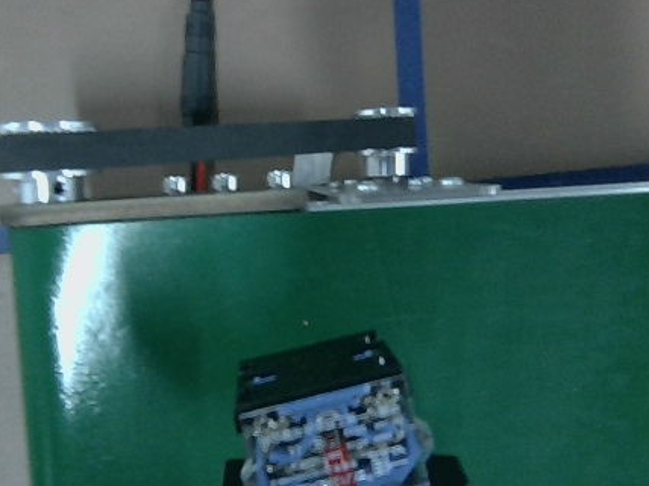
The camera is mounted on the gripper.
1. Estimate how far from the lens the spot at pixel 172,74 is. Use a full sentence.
The estimated depth of the spot at pixel 172,74 from the camera is 0.246 m.
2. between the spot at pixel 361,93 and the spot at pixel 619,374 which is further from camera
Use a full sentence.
In this photo, of the spot at pixel 361,93 and the spot at pixel 619,374, the more distant one is the spot at pixel 361,93.
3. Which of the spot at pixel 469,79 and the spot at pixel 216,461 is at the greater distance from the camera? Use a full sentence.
Of the two, the spot at pixel 469,79 and the spot at pixel 216,461, the farther is the spot at pixel 469,79.
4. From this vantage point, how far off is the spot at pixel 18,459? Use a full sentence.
The spot at pixel 18,459 lies at roughly 0.255 m from the camera.
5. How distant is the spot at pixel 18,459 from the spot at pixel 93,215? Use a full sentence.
The spot at pixel 93,215 and the spot at pixel 18,459 are 0.128 m apart.
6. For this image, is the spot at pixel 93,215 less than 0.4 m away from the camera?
Yes
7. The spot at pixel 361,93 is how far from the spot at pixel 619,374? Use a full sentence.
A string stretched from the spot at pixel 619,374 to the spot at pixel 361,93 would measure 0.128 m.
